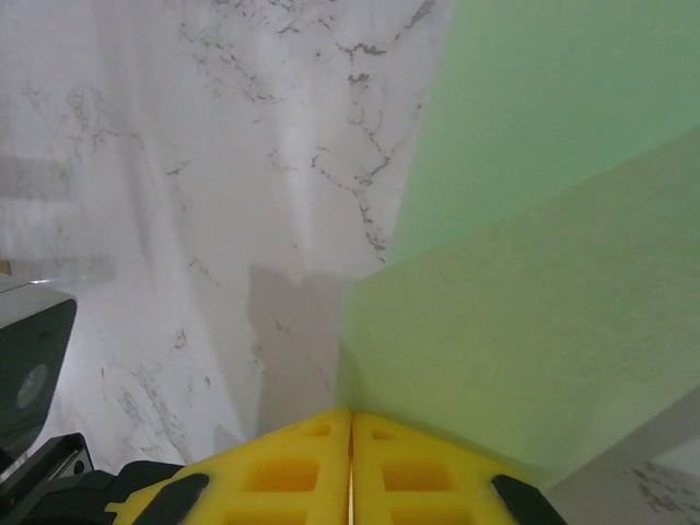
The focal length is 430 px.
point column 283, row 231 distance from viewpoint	13.0 cm.
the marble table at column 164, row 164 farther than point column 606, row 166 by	12.0 cm.
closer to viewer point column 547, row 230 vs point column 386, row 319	Point column 547, row 230.
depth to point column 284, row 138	12.7 cm.
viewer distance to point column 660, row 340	6.1 cm.
